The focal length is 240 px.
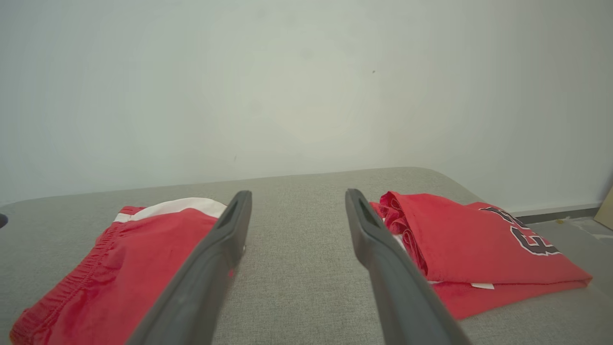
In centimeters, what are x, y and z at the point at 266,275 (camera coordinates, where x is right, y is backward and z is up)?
(-4.6, -26.6, -9.7)

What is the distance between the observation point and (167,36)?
529 mm

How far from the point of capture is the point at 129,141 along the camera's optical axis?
0.622 metres

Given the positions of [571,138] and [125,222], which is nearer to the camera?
[125,222]

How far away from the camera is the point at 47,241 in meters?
0.337

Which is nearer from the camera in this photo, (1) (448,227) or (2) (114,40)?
(1) (448,227)

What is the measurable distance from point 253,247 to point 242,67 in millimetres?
460

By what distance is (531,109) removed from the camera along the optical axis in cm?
63.2

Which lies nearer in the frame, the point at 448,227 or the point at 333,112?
the point at 448,227

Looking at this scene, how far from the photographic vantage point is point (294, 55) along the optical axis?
0.558 m

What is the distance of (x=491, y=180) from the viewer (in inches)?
28.44

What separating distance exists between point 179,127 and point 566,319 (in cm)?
76.7

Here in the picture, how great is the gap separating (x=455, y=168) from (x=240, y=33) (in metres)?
0.687

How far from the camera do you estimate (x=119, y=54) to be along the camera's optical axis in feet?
1.764

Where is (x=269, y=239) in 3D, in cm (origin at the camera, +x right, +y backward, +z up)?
(-5.1, -31.5, -6.8)

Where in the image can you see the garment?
(129, 258)

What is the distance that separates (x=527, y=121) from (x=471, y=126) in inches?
6.57

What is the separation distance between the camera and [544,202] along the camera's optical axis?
2.517 ft
